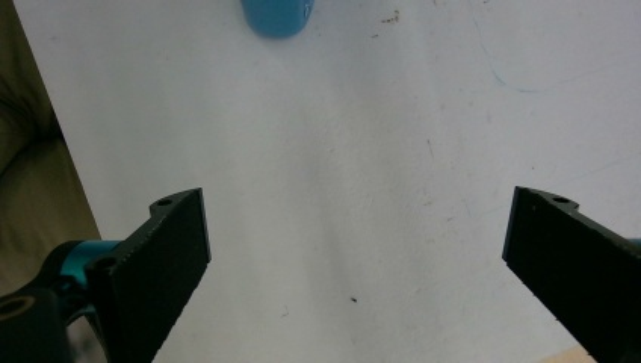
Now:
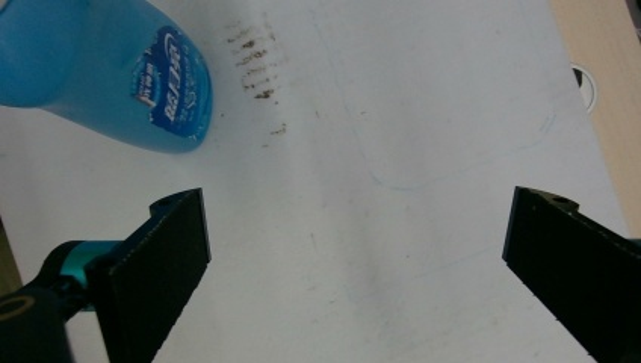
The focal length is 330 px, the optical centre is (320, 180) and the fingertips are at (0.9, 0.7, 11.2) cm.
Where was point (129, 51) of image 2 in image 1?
out of view
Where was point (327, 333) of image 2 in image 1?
[444, 254]
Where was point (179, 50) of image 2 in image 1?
out of view
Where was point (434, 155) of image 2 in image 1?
[563, 53]
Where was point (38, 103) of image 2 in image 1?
out of view
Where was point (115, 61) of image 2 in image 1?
out of view
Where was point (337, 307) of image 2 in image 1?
[456, 225]
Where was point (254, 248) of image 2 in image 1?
[362, 156]
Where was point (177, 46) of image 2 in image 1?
out of view
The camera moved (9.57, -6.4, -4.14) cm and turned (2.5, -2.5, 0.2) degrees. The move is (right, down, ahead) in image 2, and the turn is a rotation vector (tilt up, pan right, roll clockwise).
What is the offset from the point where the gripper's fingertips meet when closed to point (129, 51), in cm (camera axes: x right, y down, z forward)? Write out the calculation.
Match in image 1: out of view, so can't triangulate
Depth ≈ 15.4 cm
Right of the camera = (x - centre x) · depth / focal length = (129 - 320) · 15.4 / 330 = -8.9 cm
Down from the camera = (y - centre y) · depth / focal length = (51 - 180) · 15.4 / 330 = -6.0 cm
From the fingertips = (right, down, depth) - fingertips = (-8.9, -6.0, 15.4) - (0.9, 0.7, 11.2) = (-9.8, -6.7, 4.2) cm
Between the fingers? no
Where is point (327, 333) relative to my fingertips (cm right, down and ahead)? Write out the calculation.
Match in image 1: (444, 254)
Lens distortion: small
Corrected for the turn = (444, 254) rotated by (-2.5, 2.5, -0.2) degrees = (462, 270)
Shift in x = 462 - 327 = 135 px
Pixels from centre = 462 - 320 = 142 px
Depth = (focal length · move right - pixels from centre · move ahead) / shift = (330 · 9.57 - 142 · (-4.14)) / 135 = (3158.1 - (-587.88)) / 135 = 3745.98 / 135 = 27.7 cm
Right of the camera = (x - centre x) · depth / focal length = (327 - 320) · 27.7 / 330 = 0.6 cm
Down from the camera = (y - centre y) · depth / focal length = (333 - 180) · 27.7 / 330 = 12.8 cm
From the fingertips = (right, down, depth) - fingertips = (0.6, 12.8, 27.7) - (0.9, 0.7, 11.2) = (-0.3, 12.1, 16.5) cm
Between the fingers? no
